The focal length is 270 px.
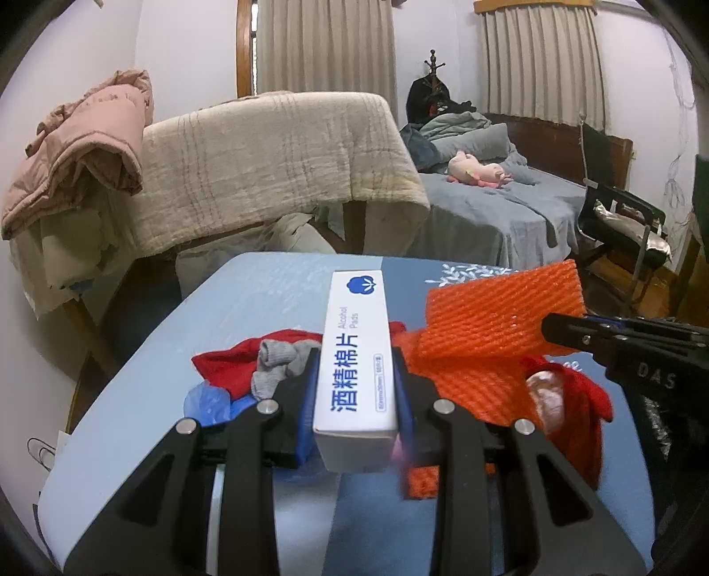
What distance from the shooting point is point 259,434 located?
2.53 inches

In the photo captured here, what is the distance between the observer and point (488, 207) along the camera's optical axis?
2.724ft

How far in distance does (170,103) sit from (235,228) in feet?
7.131

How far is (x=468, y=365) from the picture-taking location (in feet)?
0.577

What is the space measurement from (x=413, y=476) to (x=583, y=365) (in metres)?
0.224

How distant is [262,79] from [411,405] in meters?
2.701

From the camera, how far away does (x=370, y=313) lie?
0.135 metres

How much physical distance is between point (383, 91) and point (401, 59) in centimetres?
53.4

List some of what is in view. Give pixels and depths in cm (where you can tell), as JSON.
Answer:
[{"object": "net", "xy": [487, 310]}, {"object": "white alcohol-pad box", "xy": [354, 310], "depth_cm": 13.7}, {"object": "blue glove", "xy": [206, 401], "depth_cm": 16.5}, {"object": "blue tablecloth", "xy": [248, 301], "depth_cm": 34.4}, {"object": "black chair", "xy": [607, 228]}, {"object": "grey sock", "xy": [274, 359], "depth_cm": 19.0}]

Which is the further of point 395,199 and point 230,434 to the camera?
point 395,199

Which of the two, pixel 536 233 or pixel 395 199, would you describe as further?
pixel 536 233

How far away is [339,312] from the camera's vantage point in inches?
5.34

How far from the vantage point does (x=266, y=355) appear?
0.629 ft

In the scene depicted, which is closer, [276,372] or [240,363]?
[276,372]

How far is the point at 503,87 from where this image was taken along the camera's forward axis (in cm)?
202.9

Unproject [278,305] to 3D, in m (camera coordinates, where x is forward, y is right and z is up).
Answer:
(0.334, -0.097, -0.018)

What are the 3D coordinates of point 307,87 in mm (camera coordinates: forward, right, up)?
(1986, -448, 1890)

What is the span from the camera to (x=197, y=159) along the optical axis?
43.2 cm
